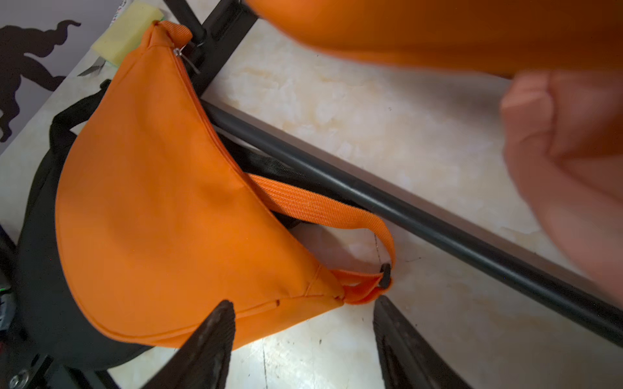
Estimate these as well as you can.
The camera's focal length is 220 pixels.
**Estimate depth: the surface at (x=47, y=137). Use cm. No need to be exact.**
36 cm

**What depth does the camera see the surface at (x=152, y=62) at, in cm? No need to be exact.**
23 cm

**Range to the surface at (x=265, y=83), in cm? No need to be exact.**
29 cm

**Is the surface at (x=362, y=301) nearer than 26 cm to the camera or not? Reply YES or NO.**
YES

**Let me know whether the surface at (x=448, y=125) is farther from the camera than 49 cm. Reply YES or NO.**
NO

